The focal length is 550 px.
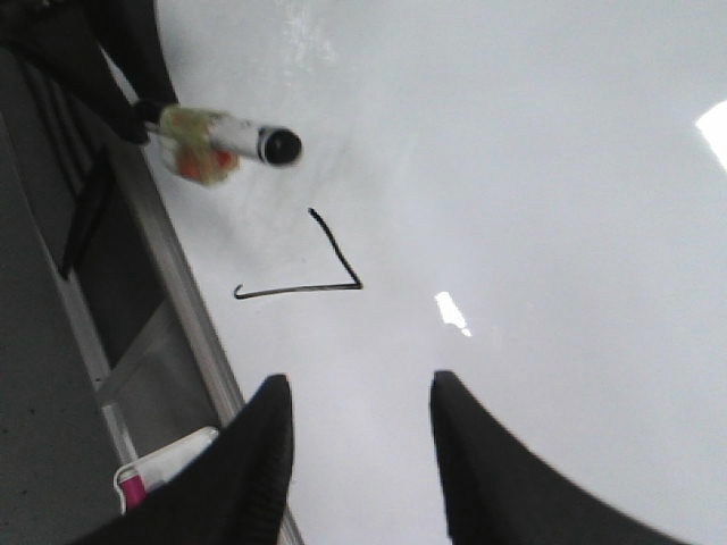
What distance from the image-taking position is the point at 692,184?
279 mm

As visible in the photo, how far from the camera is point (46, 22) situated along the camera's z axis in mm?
201

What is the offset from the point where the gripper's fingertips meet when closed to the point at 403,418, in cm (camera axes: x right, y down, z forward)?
(1.9, 5.6, 19.2)

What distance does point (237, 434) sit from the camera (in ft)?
0.287

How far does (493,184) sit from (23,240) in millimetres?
1107

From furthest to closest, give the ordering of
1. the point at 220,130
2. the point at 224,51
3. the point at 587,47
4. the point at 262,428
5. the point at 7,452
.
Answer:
the point at 7,452
the point at 224,51
the point at 587,47
the point at 220,130
the point at 262,428

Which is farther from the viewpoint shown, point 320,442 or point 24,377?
point 24,377

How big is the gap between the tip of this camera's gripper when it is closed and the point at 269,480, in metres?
0.030

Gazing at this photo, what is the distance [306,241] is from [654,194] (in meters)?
0.190

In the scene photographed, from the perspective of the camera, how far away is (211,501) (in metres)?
0.070

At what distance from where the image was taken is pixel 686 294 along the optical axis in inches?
10.93

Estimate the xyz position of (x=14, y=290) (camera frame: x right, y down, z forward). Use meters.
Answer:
(-0.673, 0.056, 1.068)

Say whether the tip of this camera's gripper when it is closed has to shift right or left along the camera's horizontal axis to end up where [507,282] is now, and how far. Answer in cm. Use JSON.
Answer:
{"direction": "right", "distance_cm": 7.4}

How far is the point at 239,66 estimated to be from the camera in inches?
13.81

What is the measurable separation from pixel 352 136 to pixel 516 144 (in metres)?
0.094

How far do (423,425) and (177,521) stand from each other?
25.3 cm

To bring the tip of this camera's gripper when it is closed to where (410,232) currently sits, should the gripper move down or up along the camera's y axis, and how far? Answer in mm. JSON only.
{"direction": "up", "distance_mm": 48}

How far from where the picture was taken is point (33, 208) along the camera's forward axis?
69.2cm

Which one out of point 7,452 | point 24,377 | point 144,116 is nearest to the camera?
point 144,116

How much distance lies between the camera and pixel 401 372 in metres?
0.311

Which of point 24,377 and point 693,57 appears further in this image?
point 24,377

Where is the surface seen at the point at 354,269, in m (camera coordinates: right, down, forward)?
(-0.008, 0.005, 0.323)

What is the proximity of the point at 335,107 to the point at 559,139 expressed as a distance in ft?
0.424

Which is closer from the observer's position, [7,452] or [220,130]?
[220,130]

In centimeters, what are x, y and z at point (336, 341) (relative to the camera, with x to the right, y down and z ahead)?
(-1.8, 4.7, 32.2)

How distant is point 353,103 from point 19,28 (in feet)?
0.579

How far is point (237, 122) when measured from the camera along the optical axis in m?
0.205
